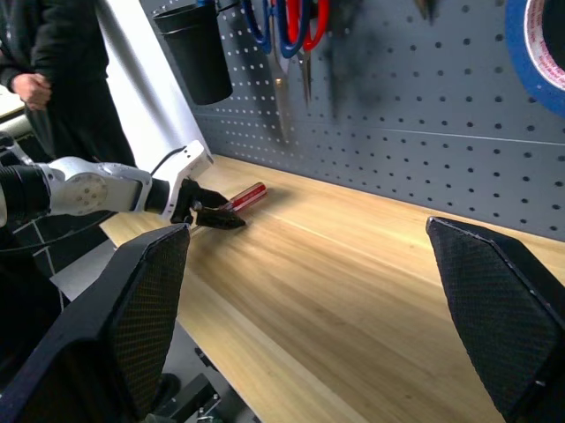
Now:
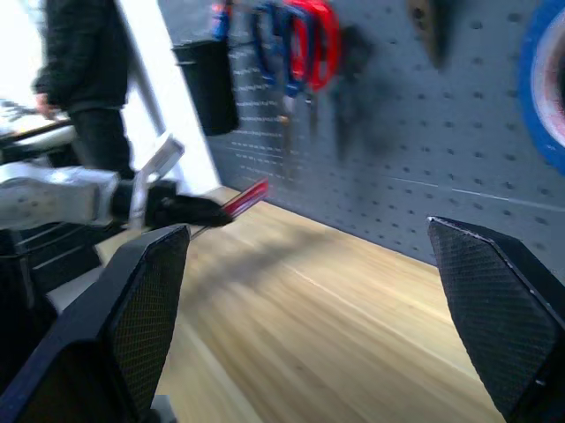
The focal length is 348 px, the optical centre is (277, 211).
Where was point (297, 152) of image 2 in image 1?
[290, 114]
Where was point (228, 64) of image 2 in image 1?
[218, 32]
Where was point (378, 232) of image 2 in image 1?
[375, 182]
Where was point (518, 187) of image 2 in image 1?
[506, 127]
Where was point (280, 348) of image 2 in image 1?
[297, 296]
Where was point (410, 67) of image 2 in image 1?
[400, 19]
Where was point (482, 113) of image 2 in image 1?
[471, 59]
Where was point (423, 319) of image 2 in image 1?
[425, 256]
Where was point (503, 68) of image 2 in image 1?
[491, 13]
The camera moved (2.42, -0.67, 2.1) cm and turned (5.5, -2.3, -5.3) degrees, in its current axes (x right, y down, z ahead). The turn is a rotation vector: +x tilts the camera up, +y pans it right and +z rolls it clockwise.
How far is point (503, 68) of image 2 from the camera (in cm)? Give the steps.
Same point in image 1: (491, 13)
Lens distortion: small
With the camera's turn undone = (491, 13) rotated by (-5.5, 2.3, 5.3) degrees = (516, 71)
Disparity in x = 516 - 503 = 13 px
Pixels from centre = 516 - 277 = 239 px
Depth = (focal length · move right - pixels from centre · move ahead) / disparity = (348 · 2.42 - 239 · 2.1) / 13 = (842.16 - 501.9) / 13 = 340.26 / 13 = 26.2 cm
